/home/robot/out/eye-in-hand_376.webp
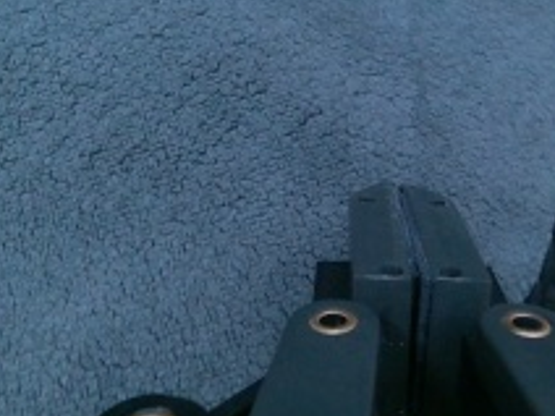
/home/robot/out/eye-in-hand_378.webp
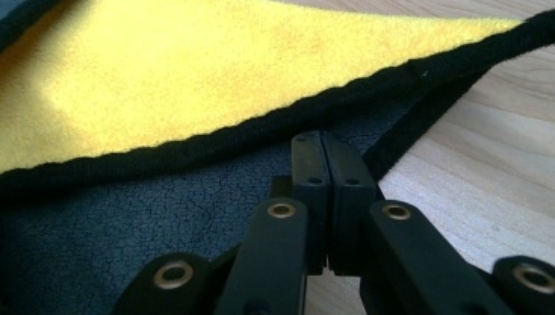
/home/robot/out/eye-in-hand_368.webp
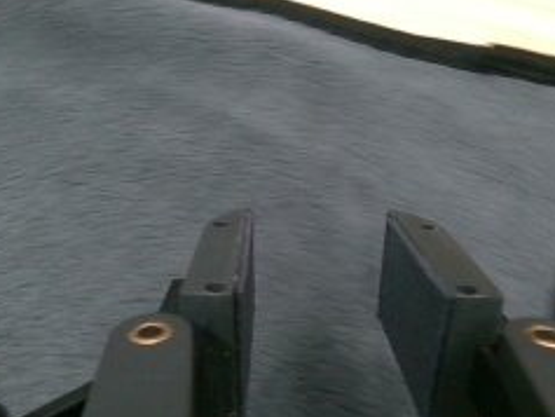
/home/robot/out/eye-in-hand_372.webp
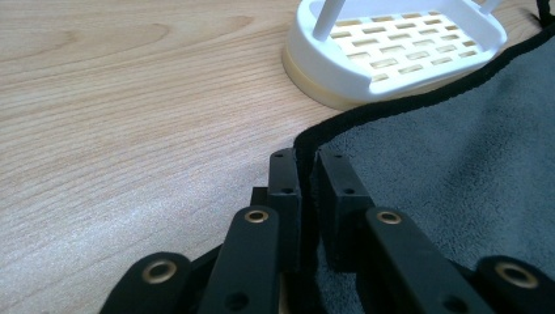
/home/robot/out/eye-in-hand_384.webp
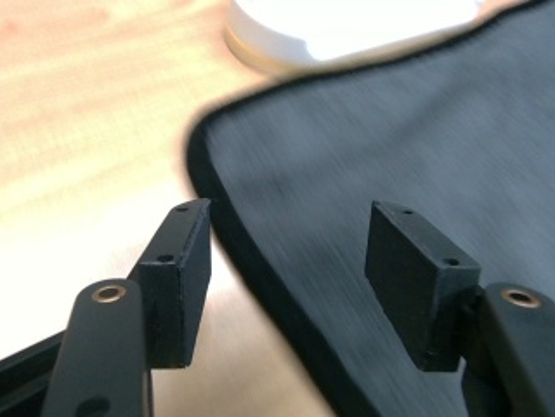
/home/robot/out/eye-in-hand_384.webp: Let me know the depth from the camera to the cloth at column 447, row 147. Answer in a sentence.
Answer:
It's about 18.5 cm away.
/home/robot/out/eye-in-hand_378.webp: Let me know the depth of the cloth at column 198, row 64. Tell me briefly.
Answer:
Maybe 12.0 cm.
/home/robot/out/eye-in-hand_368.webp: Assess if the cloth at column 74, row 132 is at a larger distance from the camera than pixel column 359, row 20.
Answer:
nope
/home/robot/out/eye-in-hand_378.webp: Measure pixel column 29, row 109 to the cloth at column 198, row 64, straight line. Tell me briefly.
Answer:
Estimated: 5.9 cm.
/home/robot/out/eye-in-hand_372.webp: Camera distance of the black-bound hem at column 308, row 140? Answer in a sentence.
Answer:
I'd estimate 11.4 cm.
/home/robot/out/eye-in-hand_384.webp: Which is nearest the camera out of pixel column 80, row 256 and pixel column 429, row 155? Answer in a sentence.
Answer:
I'd say pixel column 80, row 256.
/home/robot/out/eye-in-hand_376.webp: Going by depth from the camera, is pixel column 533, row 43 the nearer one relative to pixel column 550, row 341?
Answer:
nope
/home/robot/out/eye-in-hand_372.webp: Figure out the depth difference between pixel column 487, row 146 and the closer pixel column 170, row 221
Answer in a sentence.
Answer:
That's about 5.7 cm.
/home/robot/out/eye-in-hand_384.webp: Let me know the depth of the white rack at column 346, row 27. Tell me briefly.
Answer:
20.4 cm or so.
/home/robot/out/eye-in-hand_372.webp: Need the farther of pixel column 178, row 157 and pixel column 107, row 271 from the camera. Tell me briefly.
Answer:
pixel column 178, row 157
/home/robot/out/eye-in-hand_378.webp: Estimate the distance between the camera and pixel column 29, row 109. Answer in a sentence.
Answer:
The camera is 11.5 cm from pixel column 29, row 109.
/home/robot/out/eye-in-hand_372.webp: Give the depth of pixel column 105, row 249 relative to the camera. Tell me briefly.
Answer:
8.9 cm, roughly.
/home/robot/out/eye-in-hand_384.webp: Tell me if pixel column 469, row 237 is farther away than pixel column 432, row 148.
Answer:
nope
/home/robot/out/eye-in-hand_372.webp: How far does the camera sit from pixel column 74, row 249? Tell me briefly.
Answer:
Roughly 8.6 cm from the viewpoint.
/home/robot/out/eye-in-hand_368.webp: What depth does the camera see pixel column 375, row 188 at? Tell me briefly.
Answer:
15.5 cm from the camera.
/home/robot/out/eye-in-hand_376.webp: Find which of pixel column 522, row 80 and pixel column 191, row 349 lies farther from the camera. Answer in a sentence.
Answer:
Pixel column 522, row 80 is deeper.
